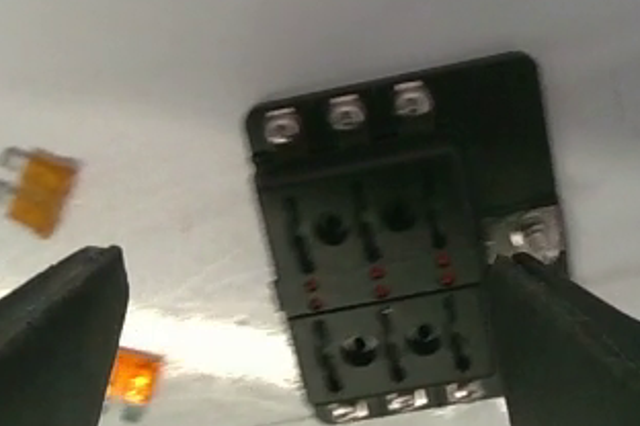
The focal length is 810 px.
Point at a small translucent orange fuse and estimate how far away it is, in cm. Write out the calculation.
Pixel: (35, 197)
Endpoints: (19, 223), (42, 153)
Span in the image = sqrt((42 - 19)**2 + (223 - 153)**2) = 74 px
Real span ~ 1.9 cm
Distance from the camera = focal length * real span / span in the image = 810 * 1.9 / 74 = 20.8 cm
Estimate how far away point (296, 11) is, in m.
0.188
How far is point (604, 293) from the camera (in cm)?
20.1
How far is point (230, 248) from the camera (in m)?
0.204
